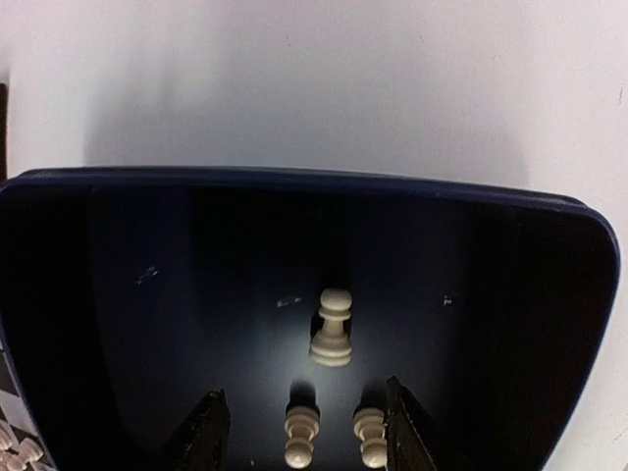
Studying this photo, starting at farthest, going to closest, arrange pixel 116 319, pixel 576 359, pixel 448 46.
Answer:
pixel 116 319 > pixel 448 46 > pixel 576 359

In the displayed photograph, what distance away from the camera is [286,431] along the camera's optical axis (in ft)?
0.430

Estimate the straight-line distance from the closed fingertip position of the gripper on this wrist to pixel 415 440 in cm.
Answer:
3.8

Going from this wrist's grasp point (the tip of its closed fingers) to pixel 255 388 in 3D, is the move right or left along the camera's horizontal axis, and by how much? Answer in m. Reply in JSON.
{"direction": "left", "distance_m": 0.022}

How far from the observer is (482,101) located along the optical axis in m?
0.114

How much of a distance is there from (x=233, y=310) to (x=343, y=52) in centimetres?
10.9

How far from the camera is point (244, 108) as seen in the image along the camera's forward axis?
0.118 metres

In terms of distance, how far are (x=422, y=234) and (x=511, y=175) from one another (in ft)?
0.154

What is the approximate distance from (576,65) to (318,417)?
20.2 cm

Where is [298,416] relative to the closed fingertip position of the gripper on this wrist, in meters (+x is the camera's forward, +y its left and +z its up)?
(0.040, 0.003, -0.027)

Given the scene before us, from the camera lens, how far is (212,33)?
112mm

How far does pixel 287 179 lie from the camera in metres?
0.065

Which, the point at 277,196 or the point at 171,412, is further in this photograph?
the point at 171,412

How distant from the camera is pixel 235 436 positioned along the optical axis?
145mm

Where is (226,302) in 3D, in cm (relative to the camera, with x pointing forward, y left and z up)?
(13.1, 3.2, -2.7)

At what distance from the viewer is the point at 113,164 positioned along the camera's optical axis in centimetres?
12.3

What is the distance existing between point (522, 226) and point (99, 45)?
196 millimetres

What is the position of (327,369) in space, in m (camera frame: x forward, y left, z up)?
(0.135, -0.008, -0.056)

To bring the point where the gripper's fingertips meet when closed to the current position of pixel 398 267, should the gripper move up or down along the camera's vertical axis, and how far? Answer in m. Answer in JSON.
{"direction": "up", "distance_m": 0.040}

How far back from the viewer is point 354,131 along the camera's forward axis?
11.9cm

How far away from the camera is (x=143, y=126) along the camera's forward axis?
120 millimetres

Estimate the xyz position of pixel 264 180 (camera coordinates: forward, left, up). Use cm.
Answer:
(6.5, 0.8, 1.1)

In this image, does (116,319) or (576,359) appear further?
(116,319)

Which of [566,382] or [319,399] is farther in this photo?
[319,399]

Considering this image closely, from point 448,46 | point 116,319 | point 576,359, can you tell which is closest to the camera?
point 576,359

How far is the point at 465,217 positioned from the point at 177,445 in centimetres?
12.0

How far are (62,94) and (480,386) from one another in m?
0.236
